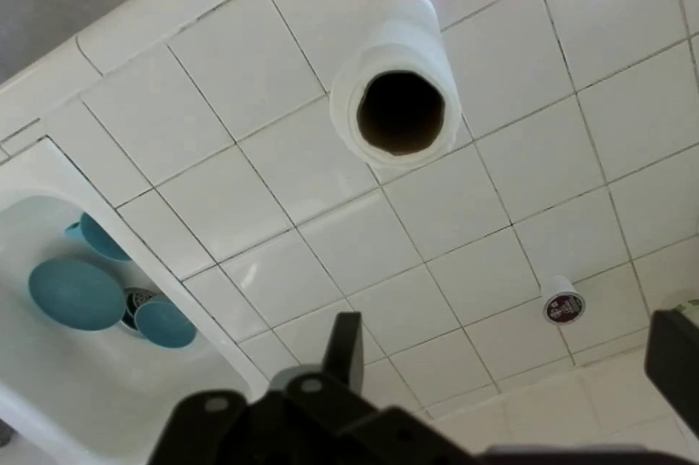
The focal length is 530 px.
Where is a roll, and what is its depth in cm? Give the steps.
Pixel: (406, 54)
Edge pixels: (332, 85), (455, 85)
Size in the image = 455 - 332 = 123 px
Real size: about 6.1 cm
Distance from the camera = focal length * real size / size in the image = 530 * 6.1 / 123 = 26.3 cm
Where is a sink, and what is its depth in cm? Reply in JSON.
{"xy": [70, 391], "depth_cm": 88.7}
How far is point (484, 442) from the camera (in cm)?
71.4
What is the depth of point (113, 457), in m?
0.880
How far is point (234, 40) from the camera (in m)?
0.509
